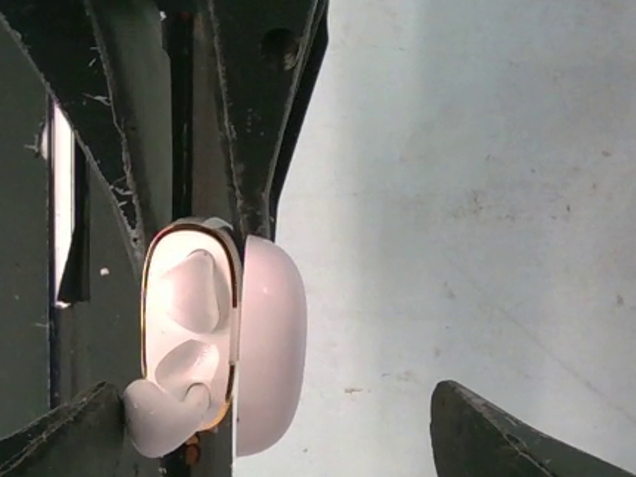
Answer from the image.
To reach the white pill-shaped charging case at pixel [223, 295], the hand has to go left.
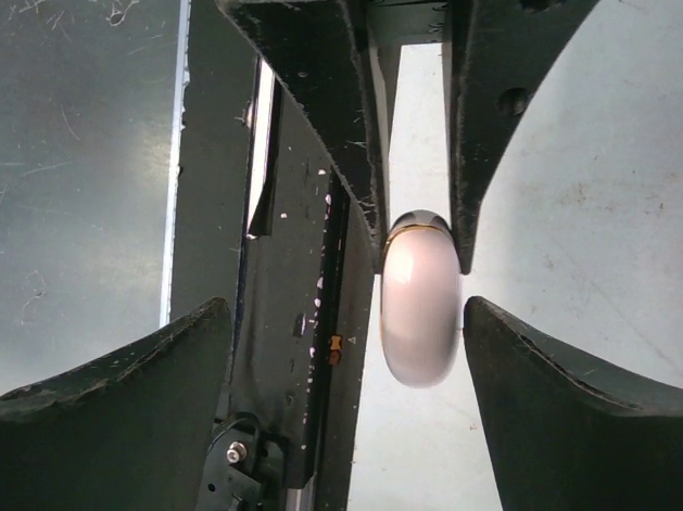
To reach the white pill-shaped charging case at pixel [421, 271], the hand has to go right.
